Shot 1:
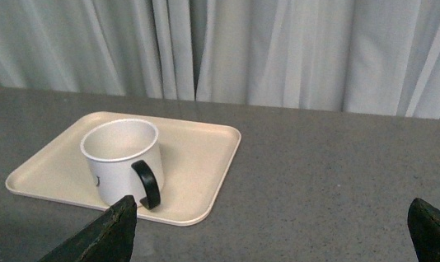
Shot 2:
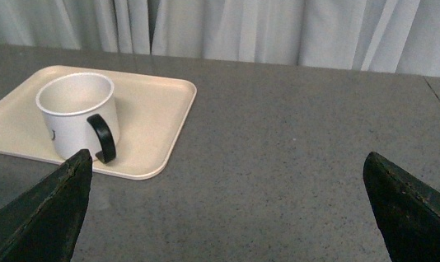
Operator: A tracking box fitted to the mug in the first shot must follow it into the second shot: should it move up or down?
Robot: up
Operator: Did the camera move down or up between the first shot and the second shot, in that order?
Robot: down
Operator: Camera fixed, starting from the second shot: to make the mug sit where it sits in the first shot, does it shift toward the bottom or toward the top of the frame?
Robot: toward the bottom
